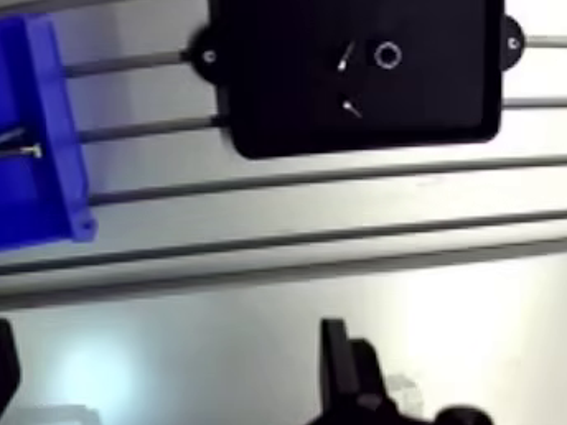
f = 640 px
Out of pixel (399, 322) and pixel (328, 63), the one further from the camera is pixel (399, 322).
Pixel (269, 325) sits 0.51 metres from the camera.
The estimated depth of pixel (27, 336) from the camera is 0.49 metres.
Looking at pixel (426, 12) and pixel (107, 341), the camera sits closer to pixel (426, 12).
